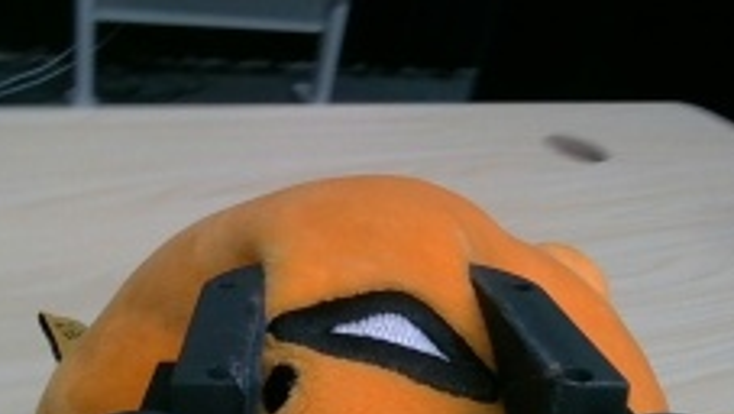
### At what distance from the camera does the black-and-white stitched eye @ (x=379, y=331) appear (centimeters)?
9.3cm

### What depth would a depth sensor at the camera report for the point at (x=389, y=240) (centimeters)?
11.0cm

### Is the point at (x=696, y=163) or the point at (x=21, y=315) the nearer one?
the point at (x=21, y=315)

